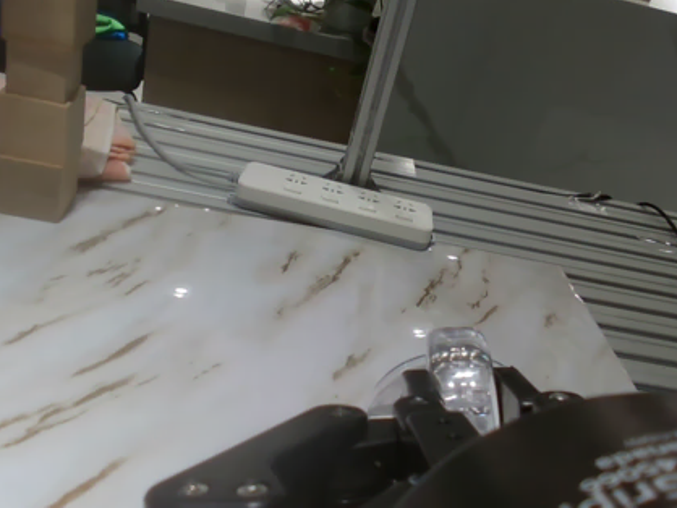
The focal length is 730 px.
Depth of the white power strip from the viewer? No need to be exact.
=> About 0.80 meters.
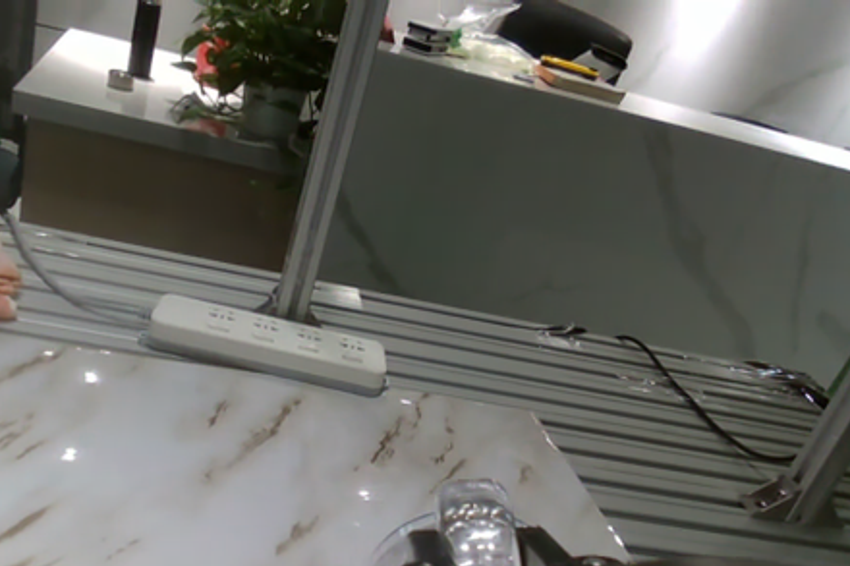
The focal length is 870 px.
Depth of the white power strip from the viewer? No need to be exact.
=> About 0.80 meters.
